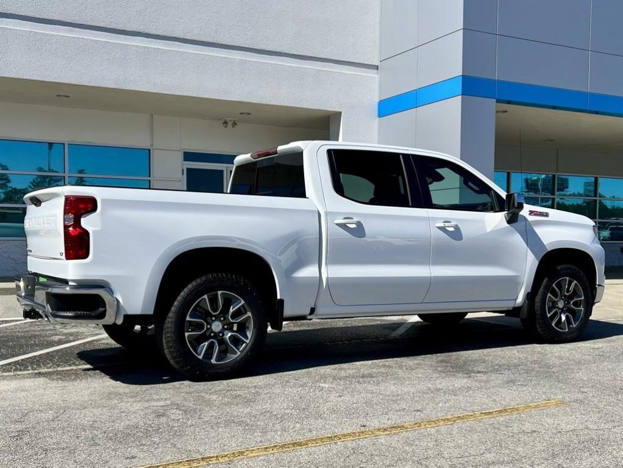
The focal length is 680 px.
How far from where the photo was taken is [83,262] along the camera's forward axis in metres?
5.05

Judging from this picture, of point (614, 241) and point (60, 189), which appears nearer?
point (60, 189)

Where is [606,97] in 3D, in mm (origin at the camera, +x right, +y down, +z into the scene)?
(6570, -3024, 15102)

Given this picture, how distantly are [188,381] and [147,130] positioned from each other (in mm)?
11587

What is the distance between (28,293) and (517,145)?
60.7 feet

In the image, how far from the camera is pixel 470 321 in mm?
9633

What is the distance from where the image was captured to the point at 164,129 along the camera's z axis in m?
16.4

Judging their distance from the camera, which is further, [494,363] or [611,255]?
[611,255]

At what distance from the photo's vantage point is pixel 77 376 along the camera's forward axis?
5.85m

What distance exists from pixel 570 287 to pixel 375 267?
2577 mm

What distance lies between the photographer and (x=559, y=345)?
7.43m

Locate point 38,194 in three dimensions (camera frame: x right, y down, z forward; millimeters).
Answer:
(-2237, -320, 5566)

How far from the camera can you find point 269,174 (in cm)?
691

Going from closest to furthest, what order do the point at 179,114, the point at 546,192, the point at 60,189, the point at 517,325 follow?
the point at 60,189 → the point at 517,325 → the point at 179,114 → the point at 546,192

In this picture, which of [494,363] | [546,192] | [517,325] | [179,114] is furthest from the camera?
[546,192]

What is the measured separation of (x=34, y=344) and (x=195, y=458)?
4301 mm

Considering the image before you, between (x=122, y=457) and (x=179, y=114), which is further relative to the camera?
(x=179, y=114)

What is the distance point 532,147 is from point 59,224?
19.2 metres

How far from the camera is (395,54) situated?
1528 centimetres

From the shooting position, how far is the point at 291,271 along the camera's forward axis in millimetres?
5871

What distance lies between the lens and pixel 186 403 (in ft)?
16.1

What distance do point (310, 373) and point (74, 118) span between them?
38.1 ft

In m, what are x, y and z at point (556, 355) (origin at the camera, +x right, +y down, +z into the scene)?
(2.47, 1.22, 6.84)
